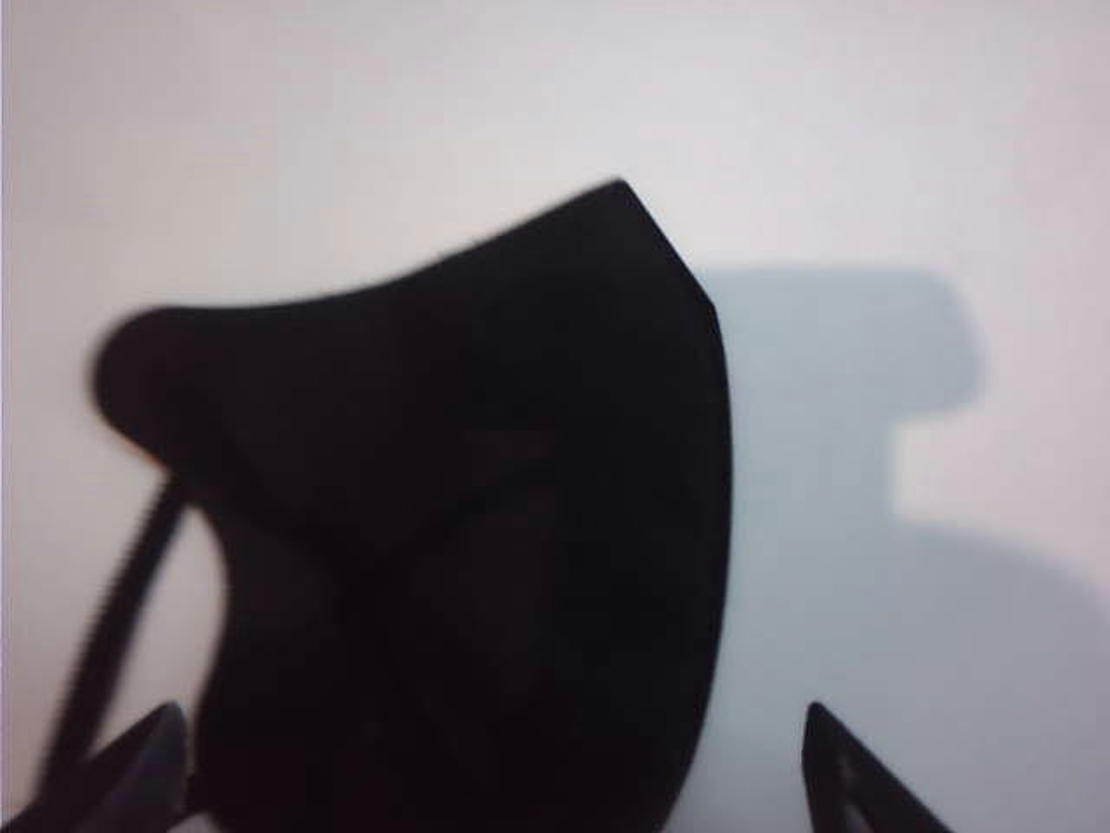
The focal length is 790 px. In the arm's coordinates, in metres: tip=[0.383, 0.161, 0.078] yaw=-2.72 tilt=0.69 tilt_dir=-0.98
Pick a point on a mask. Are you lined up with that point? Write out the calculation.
Mask: pixel (486, 556)
Going straight down, the gripper lands at: (543, 664)
Offset right in the image ≈ -0.011 m
Offset up in the image ≈ 0.017 m
Image right, in the arm's axes = (cos(yaw), sin(yaw)) = (cos(-2.72), sin(-2.72)) = (-0.912, -0.409)
Image up, in the arm's axes = (-sin(yaw), cos(yaw)) = (0.409, -0.912)
Move = offset right * image right + offset up * image up = -0.011 * (-0.912, -0.409) + 0.017 * (0.409, -0.912) = (0.017, -0.011) m
Target = tip + move = (0.383, 0.161) + (0.017, -0.011) = (0.400, 0.150) m
Length of the move = sqrt(0.017^2 + (-0.011)^2) = 0.02025 m
Lined up (within 0.02 m)? 0.02025 >= 0.02, so no
